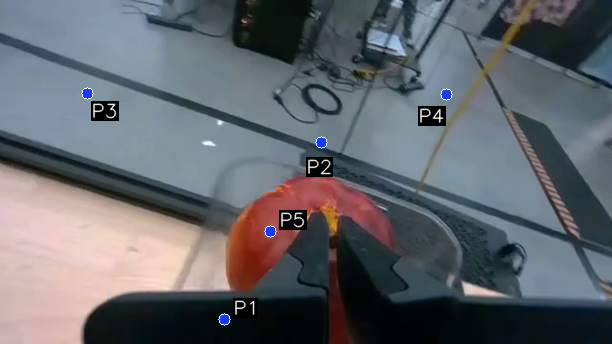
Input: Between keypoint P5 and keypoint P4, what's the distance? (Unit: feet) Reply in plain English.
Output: That's roughly 10.1 feet.
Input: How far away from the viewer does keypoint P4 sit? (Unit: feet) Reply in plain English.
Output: It's roughly 9.2 feet from the lens.
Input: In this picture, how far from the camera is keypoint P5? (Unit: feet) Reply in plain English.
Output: About 0.4 feet from the camera.
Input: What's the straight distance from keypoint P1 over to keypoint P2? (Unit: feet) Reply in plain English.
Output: Approximately 5.8 feet.
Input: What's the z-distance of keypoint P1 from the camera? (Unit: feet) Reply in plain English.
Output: Roughly 0.1 feet.
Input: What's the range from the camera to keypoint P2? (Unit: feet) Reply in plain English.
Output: About 5.9 feet from the camera.
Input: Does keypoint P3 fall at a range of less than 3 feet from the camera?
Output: No.
